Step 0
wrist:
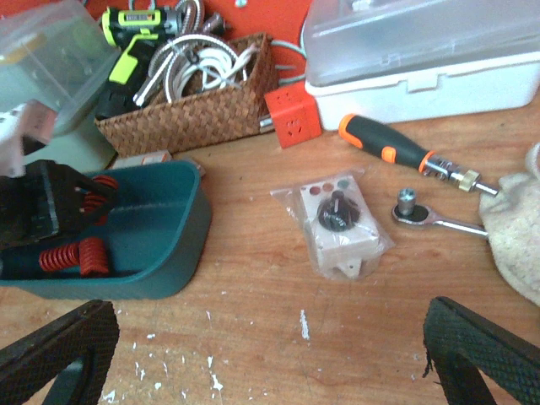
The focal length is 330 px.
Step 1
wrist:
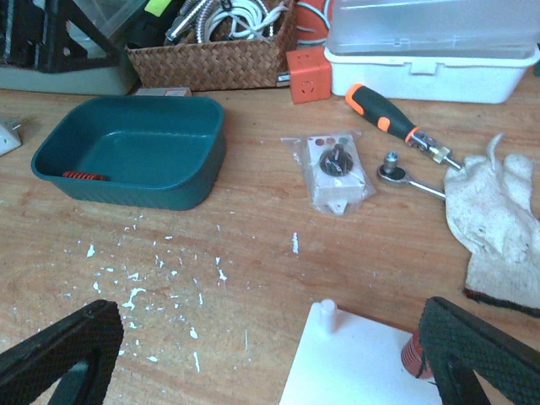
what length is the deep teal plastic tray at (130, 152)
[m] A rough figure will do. I'd say 0.25 m.
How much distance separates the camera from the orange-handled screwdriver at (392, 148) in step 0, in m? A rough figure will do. The orange-handled screwdriver at (392, 148) in step 0 sits about 0.36 m away.
